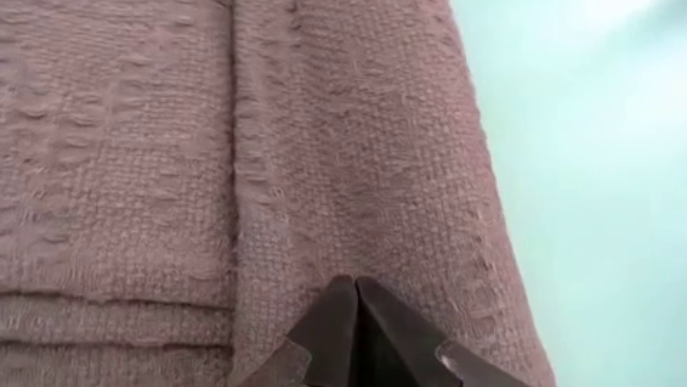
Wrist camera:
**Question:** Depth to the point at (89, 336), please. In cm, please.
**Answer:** 11 cm

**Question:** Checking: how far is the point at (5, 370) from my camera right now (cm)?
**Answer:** 10 cm

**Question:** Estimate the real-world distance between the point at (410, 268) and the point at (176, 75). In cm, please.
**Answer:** 9 cm

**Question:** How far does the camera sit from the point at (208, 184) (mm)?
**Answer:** 132 mm

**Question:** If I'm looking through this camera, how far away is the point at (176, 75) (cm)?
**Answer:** 14 cm

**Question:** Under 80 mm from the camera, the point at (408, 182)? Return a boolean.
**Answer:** false

